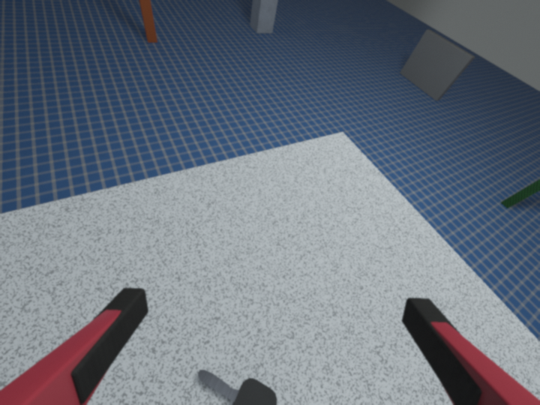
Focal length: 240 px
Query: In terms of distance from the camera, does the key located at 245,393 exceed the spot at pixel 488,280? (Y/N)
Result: N
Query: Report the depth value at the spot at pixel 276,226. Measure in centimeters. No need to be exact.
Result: 23
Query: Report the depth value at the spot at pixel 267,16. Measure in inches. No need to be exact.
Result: 89
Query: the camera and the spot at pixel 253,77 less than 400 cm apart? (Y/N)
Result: Y
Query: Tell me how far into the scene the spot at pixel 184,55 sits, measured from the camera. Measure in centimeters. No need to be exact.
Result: 184
